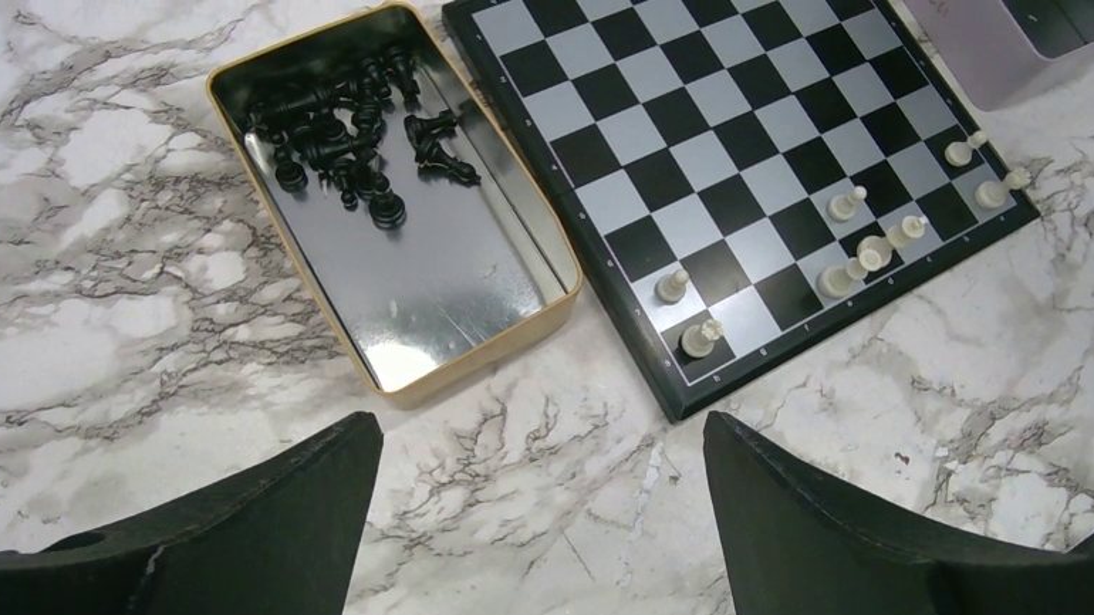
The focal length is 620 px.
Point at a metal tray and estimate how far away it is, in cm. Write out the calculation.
Pixel: (445, 291)
Endpoints: (290, 251), (503, 138)
Apparent size = √((503 − 290)² + (251 − 138)²) = 241 px
Actual size ≈ 12.8 cm
Distance = focal length × actual size ÷ apparent size = 620 × 12.8 ÷ 241 = 32.9 cm
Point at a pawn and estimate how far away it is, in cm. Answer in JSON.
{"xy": [959, 152], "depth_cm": 38.4}
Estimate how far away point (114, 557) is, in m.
0.063
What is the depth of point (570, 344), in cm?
34.4
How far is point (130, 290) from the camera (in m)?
0.320
